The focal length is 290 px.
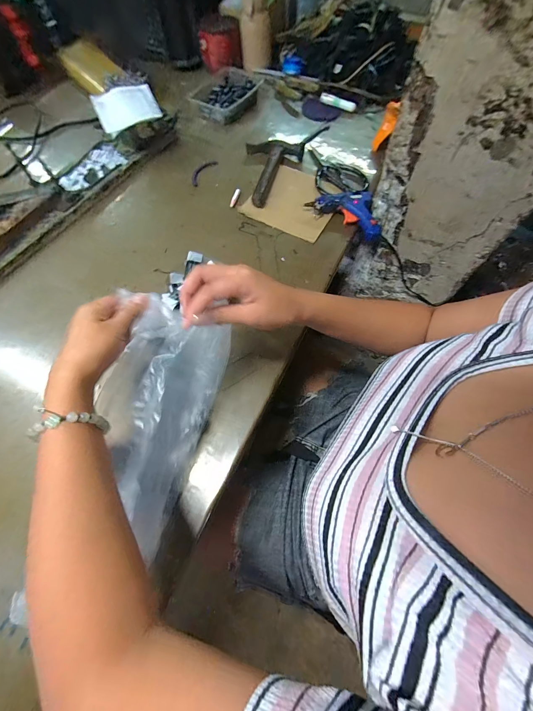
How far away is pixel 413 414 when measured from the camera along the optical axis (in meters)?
0.225

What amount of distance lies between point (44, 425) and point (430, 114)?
0.514m

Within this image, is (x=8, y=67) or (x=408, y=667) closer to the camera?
(x=408, y=667)

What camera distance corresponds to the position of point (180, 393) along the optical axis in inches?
13.78

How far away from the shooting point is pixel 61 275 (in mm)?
483

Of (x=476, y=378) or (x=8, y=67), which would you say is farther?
(x=8, y=67)

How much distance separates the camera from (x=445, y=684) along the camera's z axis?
4.75 inches

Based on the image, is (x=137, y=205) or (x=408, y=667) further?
(x=137, y=205)

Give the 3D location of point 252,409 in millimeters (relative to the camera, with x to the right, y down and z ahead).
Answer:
(-18, 72, 400)

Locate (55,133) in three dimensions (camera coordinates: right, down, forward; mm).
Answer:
(-478, -509, 649)

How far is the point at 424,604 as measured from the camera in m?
0.138

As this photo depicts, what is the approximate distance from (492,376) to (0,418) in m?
0.542

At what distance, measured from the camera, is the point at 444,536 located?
0.151 meters

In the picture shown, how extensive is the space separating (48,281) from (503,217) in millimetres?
688

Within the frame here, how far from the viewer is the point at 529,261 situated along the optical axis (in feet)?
1.995

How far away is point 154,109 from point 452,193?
0.553m

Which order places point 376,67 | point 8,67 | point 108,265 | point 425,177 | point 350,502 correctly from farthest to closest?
point 8,67, point 376,67, point 108,265, point 425,177, point 350,502

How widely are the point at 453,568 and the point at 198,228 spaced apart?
56.4 cm

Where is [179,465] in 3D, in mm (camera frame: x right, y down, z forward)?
(-101, 128, 351)

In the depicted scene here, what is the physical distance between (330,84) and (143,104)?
45.9cm

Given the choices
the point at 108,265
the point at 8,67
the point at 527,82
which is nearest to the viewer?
the point at 527,82

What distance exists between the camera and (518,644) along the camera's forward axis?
11.2cm

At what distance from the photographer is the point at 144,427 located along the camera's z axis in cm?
31.8
